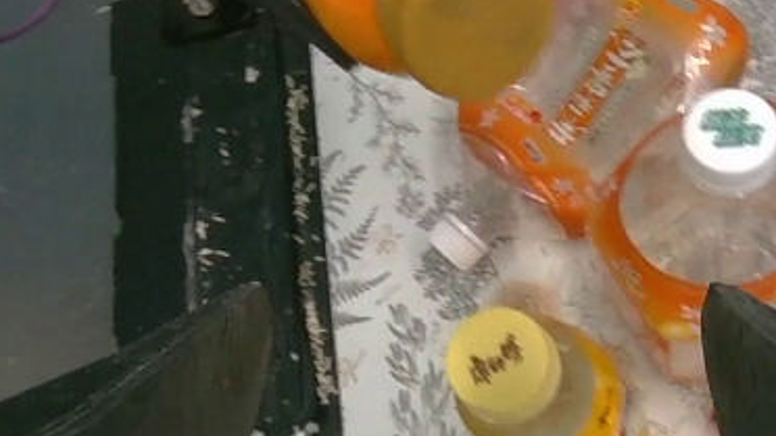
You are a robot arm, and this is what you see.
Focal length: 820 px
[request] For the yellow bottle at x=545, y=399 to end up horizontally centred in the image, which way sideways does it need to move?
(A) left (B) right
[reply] A
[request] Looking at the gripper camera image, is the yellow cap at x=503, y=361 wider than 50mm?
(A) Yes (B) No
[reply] B
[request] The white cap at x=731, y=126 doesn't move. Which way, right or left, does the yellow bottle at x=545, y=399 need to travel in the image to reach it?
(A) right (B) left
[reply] A
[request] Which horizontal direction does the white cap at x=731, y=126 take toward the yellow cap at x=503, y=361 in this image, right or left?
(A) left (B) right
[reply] A
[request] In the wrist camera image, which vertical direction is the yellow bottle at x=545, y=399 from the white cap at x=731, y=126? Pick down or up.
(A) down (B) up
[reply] A
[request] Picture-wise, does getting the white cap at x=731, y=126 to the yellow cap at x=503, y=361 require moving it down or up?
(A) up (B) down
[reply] B
